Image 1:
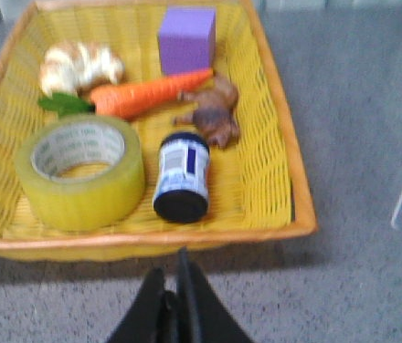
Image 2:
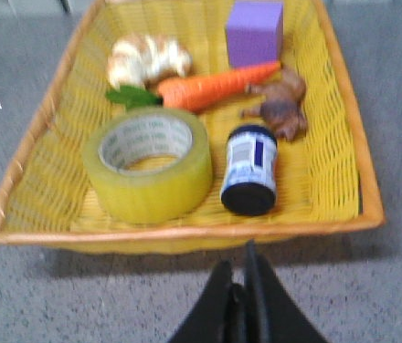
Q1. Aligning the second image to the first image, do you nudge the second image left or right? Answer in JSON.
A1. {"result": "left"}

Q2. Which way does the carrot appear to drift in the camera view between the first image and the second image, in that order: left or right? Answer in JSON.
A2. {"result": "right"}

